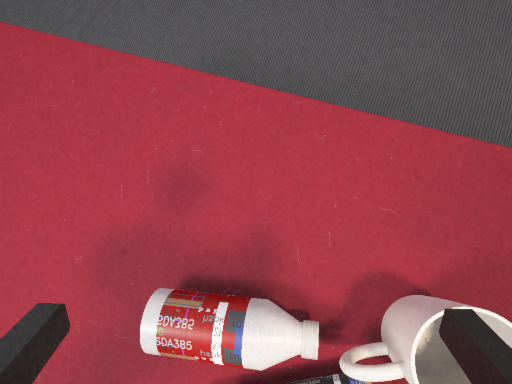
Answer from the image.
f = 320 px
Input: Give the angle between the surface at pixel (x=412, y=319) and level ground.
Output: ~90°.
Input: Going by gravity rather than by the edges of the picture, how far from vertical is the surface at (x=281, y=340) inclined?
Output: ~62°.
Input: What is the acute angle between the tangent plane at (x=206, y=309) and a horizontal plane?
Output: ~39°.
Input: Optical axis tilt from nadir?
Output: ~16°.
